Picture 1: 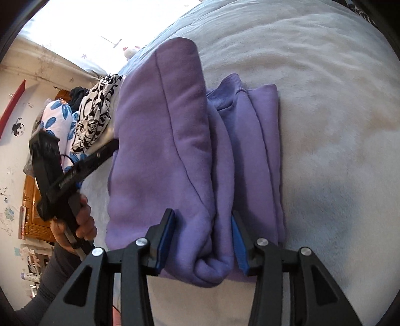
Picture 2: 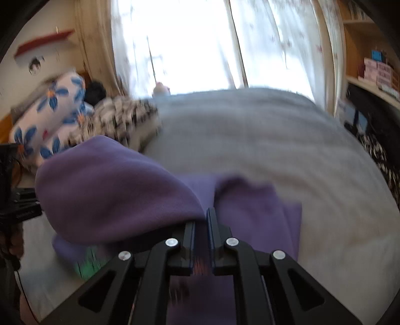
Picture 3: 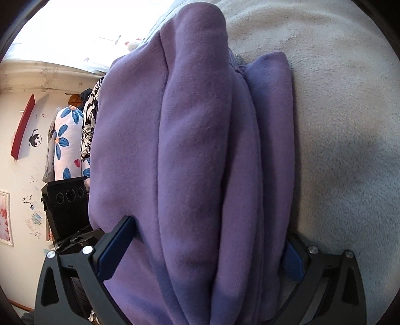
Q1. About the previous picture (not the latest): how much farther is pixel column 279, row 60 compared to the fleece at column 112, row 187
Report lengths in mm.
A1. 675

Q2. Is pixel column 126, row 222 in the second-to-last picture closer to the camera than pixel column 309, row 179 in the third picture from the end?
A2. Yes.

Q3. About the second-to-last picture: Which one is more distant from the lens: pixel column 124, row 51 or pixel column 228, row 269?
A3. pixel column 124, row 51

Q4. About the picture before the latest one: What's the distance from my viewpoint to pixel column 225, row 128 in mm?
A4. 518

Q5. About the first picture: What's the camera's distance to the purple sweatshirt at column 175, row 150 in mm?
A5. 133

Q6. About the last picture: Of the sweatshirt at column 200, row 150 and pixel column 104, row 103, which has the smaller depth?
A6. sweatshirt at column 200, row 150

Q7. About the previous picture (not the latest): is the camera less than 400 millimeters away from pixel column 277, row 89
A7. No.

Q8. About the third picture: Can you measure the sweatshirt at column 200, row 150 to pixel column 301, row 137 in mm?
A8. 65

